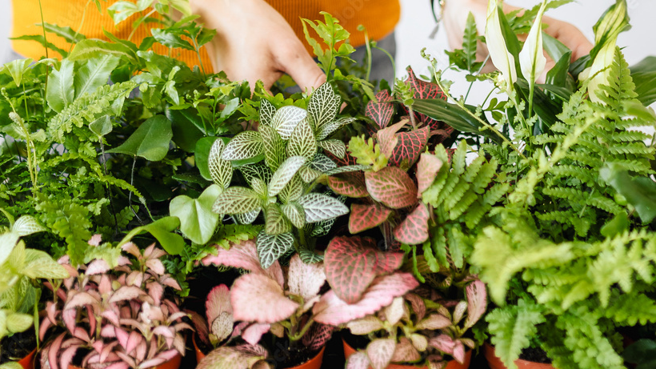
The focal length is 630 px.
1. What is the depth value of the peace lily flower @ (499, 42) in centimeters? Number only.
54.6
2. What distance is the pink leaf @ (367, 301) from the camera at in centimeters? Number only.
49.8
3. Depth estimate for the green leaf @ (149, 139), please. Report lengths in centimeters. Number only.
58.0
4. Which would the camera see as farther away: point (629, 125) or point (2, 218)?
point (2, 218)
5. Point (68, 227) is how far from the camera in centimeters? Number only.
51.9
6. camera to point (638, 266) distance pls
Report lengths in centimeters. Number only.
43.1
